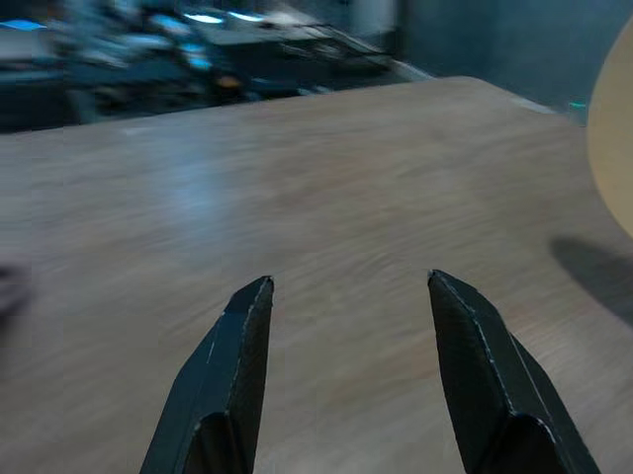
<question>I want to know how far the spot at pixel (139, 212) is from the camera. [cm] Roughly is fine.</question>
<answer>28 cm.</answer>
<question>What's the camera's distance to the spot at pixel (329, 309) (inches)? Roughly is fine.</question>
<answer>9 in.</answer>
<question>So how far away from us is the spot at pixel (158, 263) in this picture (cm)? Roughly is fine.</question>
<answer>24 cm.</answer>
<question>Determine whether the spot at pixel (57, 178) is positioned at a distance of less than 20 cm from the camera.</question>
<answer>Nope.</answer>
